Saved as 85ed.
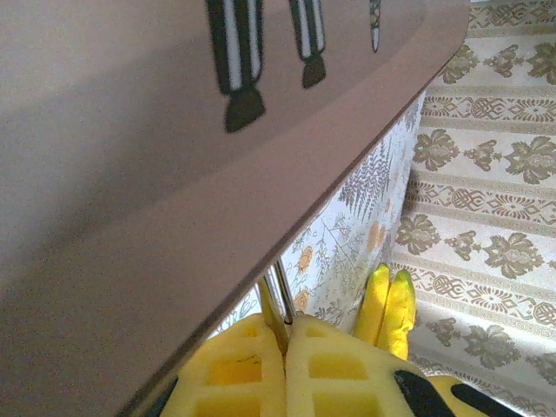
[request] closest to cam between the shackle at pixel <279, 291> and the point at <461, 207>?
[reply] shackle at pixel <279, 291>
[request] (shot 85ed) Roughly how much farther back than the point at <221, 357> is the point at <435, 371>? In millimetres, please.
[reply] 463
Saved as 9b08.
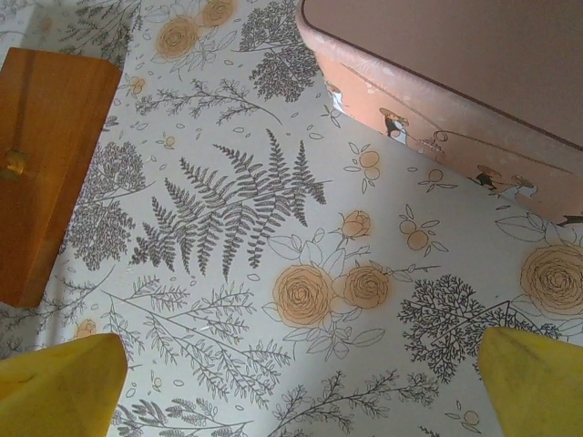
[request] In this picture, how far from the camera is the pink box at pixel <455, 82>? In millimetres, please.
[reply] 144
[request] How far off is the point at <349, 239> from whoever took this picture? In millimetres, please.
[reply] 230
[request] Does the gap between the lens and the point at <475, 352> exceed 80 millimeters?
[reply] yes
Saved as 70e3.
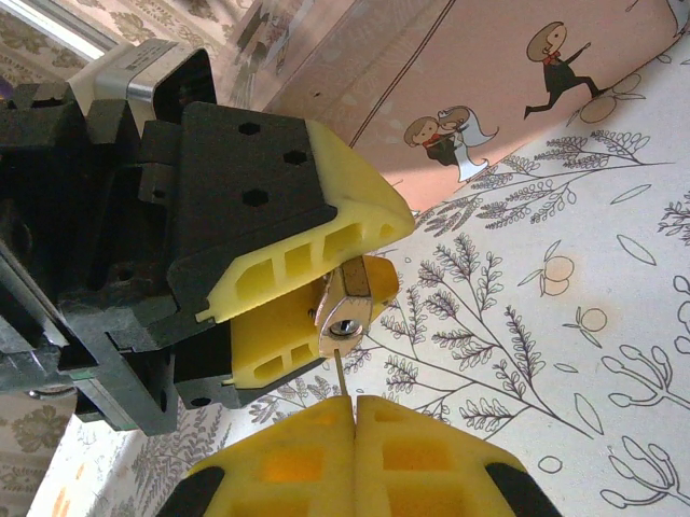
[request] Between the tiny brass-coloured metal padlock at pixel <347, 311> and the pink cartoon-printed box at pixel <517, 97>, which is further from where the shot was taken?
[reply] pink cartoon-printed box
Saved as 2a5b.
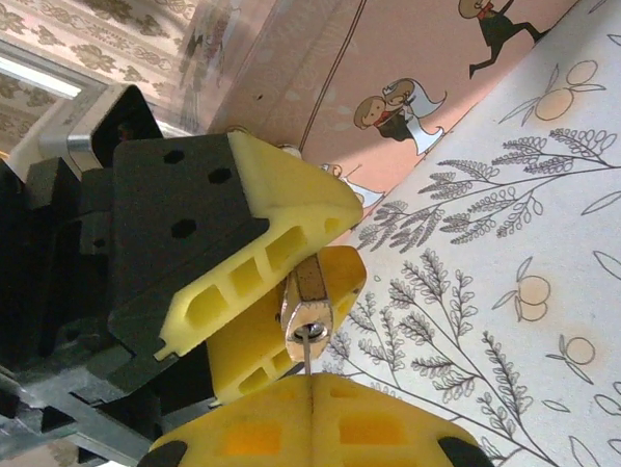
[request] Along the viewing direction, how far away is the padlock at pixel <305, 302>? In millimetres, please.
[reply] 100
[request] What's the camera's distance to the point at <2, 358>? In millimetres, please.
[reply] 80
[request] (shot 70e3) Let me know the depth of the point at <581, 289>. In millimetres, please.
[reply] 125
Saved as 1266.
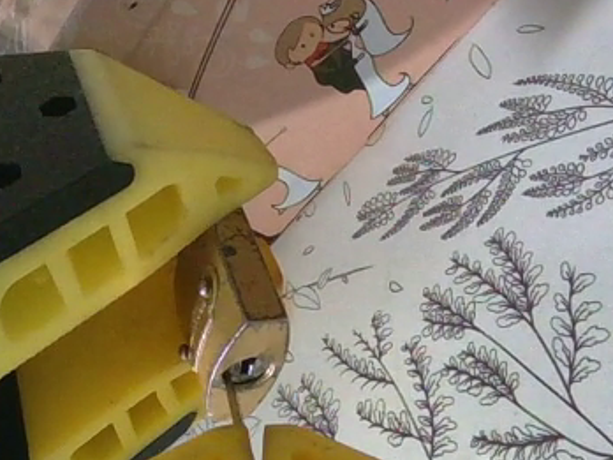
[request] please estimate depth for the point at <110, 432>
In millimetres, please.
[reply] 123
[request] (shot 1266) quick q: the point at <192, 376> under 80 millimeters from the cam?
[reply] no
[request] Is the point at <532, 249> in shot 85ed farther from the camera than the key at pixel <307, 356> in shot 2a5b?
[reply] yes
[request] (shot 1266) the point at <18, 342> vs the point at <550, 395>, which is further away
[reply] point at <550, 395>
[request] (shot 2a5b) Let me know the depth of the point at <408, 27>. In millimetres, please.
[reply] 133
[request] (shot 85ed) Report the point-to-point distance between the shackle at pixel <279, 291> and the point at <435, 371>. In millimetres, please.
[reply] 567
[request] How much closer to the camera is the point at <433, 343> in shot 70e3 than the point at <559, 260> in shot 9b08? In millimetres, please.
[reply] 37
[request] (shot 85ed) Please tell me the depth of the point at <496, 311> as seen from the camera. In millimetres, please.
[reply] 496
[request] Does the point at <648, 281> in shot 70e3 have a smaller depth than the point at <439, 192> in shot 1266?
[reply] yes
